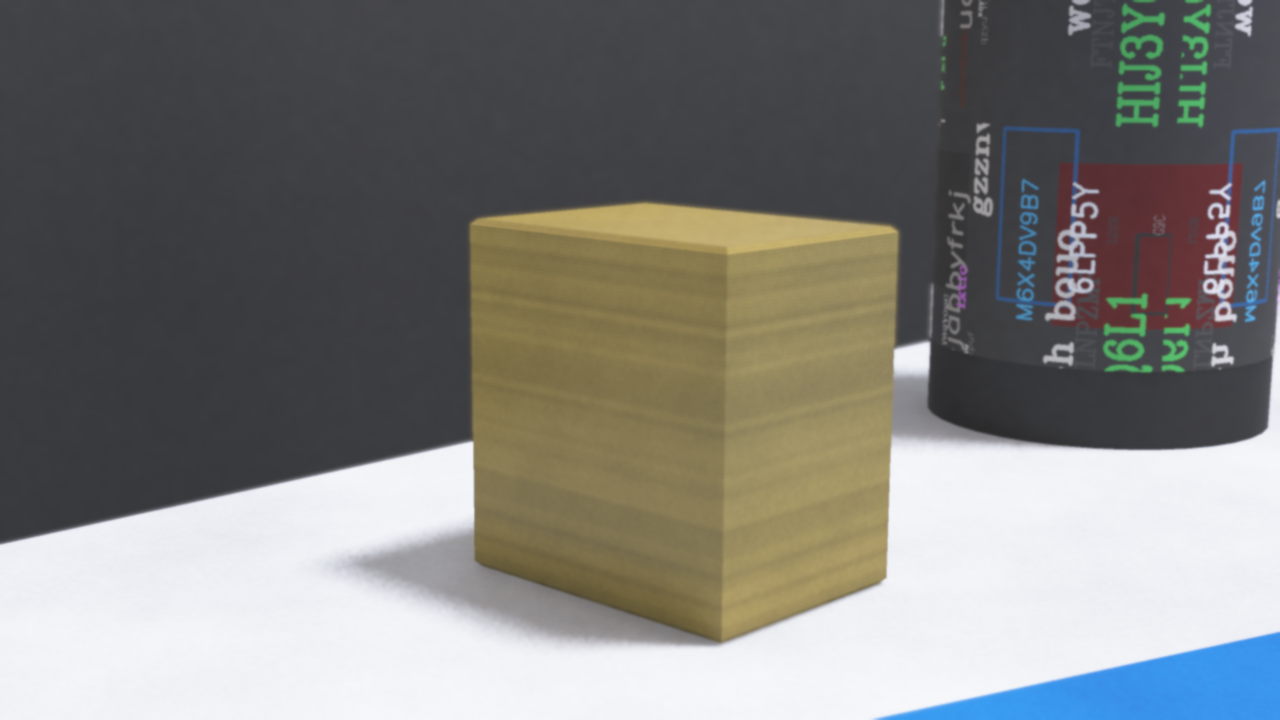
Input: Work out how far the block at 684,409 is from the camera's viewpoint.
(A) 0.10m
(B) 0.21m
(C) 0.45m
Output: (B) 0.21m
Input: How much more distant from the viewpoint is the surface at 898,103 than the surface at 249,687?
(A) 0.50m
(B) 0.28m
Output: (A) 0.50m
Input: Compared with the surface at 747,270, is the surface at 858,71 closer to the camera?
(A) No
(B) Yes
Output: (A) No
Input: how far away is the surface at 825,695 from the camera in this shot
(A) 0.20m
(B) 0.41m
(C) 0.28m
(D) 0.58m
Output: (A) 0.20m
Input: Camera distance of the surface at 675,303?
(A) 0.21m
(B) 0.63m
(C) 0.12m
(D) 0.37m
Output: (A) 0.21m
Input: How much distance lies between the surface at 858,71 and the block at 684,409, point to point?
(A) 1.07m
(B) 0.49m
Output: (B) 0.49m
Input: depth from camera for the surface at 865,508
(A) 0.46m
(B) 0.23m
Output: (B) 0.23m
